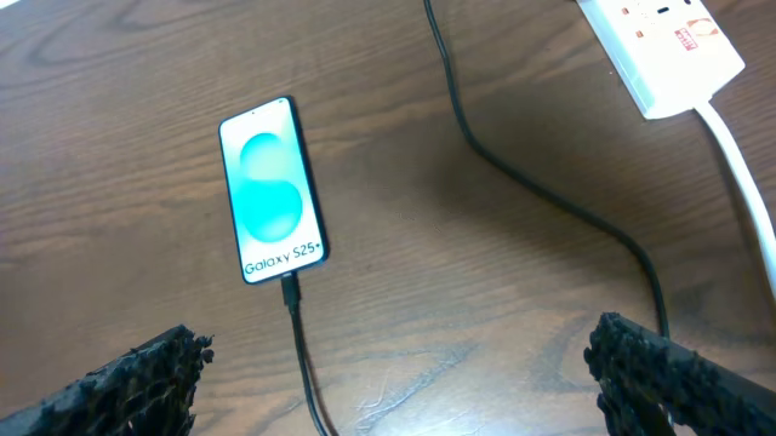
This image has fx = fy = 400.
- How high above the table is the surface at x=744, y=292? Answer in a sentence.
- It's 0.000 m up.
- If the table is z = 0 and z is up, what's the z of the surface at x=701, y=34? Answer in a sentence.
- It's 0.026 m up.
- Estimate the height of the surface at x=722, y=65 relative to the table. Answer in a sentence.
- It's 0.025 m up.
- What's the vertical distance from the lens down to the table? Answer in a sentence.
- The camera is at 0.297 m.
